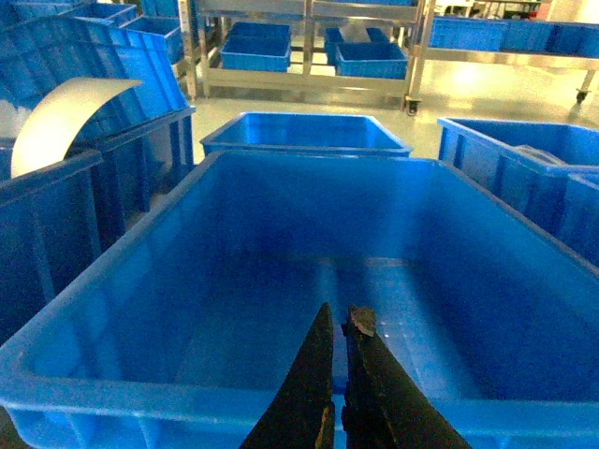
please estimate depth for the point at 244,361
Reply in plain English.
Relative to the camera, the point at 244,361 sits at a depth of 38.5 cm.

Which is further into the scene, the point at 448,342 or the point at 108,346? Reply in plain English.
Of the point at 448,342 and the point at 108,346, the camera is farther from the point at 448,342.

Give the depth of the white curved sheet at 56,116 relative to the camera. Reply in plain English.
The range from the camera to the white curved sheet at 56,116 is 44.9 cm.

Verify: the point at 529,176 has smaller depth from the camera than the point at 94,331.
no

At what distance from the camera does the point at 97,80 appear? Reply in plain English.
Along the camera's viewing axis, the point at 97,80 is 48.7 cm out.

So how far away from us is the point at 51,78 in this picture? Reply in plain English.
The camera sees the point at 51,78 at a depth of 50.1 cm.

how far between the white curved sheet at 56,116 and the point at 448,342
Reply in plain English.
A string stretched from the white curved sheet at 56,116 to the point at 448,342 would measure 53.0 cm.

